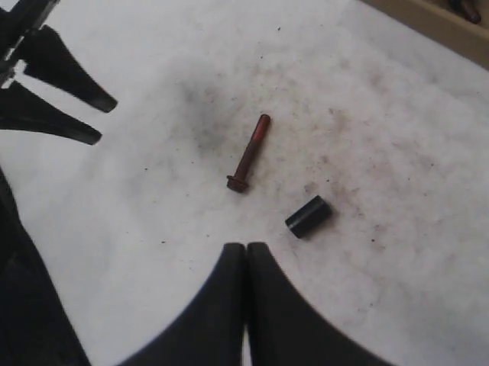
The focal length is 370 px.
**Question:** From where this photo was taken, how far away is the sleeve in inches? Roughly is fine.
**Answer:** 11

